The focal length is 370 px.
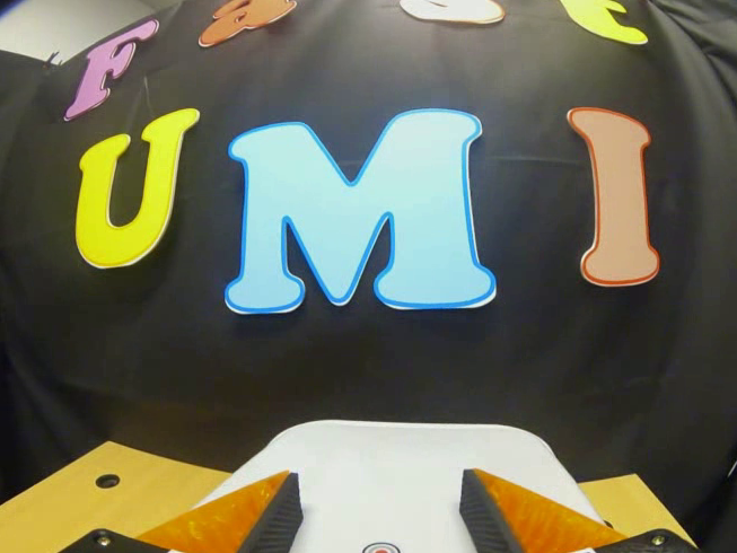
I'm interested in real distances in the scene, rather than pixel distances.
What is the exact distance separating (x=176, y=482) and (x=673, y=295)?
93.8 centimetres

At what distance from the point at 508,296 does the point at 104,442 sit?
0.909m

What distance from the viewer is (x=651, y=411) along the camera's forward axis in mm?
424

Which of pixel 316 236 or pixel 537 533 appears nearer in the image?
pixel 537 533

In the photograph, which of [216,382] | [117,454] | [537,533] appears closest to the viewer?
[537,533]

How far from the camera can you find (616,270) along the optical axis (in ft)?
1.353

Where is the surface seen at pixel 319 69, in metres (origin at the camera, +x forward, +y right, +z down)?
(0.467, -0.076, -0.367)

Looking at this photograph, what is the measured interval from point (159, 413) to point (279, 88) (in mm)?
653

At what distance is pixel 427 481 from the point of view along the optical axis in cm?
17.3

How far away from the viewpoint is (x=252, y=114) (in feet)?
1.570

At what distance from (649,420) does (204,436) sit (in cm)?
78.2

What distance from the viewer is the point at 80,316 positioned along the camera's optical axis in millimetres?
527

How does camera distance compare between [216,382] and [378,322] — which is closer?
[378,322]

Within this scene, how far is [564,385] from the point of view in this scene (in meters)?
0.437

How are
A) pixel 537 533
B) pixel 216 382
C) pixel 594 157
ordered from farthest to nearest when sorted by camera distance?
1. pixel 216 382
2. pixel 594 157
3. pixel 537 533

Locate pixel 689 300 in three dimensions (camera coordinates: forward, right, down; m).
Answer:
(0.401, 0.506, 0.019)

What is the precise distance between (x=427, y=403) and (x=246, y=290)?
300 millimetres

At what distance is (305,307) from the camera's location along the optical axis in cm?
45.6

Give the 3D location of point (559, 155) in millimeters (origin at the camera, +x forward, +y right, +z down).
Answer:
(411, 250, -194)

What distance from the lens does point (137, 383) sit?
20.65 inches

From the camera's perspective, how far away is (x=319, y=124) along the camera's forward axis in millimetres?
458

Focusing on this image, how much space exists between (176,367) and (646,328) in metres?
0.739

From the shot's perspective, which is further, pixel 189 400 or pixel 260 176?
pixel 189 400
